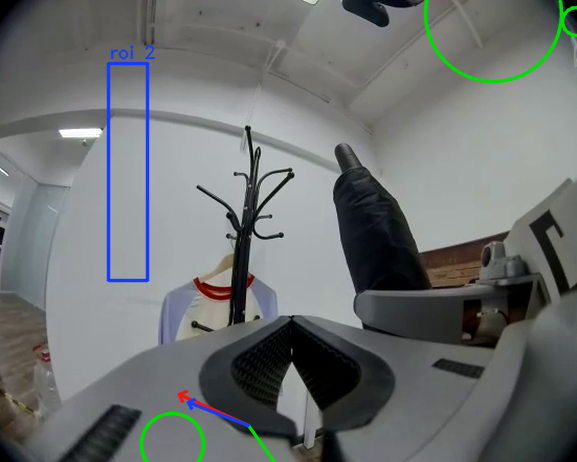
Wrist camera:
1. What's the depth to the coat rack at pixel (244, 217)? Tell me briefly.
54.7 centimeters from the camera.
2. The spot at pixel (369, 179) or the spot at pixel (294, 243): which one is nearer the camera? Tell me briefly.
The spot at pixel (369, 179) is closest.
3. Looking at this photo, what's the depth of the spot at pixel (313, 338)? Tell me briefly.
It's roughly 7.8 centimeters from the lens.
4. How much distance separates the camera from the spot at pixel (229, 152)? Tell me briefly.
I'd estimate 97.8 centimeters.
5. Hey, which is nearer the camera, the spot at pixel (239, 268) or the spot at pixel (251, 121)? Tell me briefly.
The spot at pixel (239, 268) is in front.
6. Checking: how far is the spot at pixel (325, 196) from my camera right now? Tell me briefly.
The depth is 122.4 centimeters.
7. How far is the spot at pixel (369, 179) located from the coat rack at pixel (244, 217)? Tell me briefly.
I'd say 46.5 centimeters.
